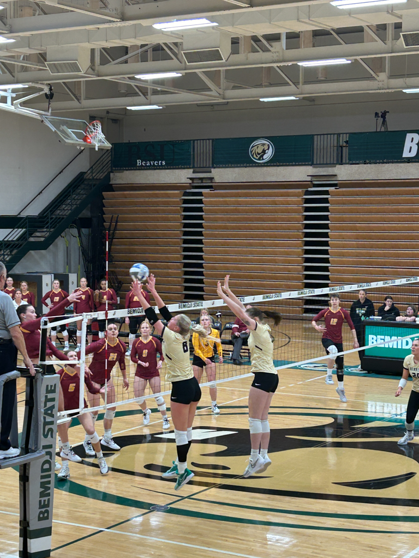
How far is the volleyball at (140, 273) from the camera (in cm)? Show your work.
Opposite edges: (129, 272), (149, 272)
Physical size: about 19.9 cm
Size in pixels = 149 - 129 = 20 px
Focal length: about 690 px
Distance = focal length * physical size / size in pixels = 690 * 19.9 / 20 = 686.5 cm
